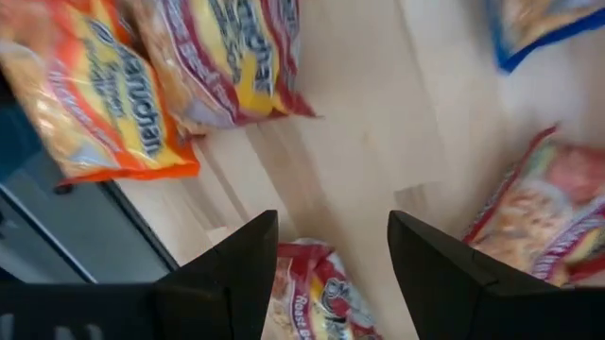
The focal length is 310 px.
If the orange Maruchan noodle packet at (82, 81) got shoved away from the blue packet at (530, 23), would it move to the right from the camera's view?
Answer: No.
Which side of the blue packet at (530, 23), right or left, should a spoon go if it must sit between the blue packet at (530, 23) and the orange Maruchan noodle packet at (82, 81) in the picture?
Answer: Left.
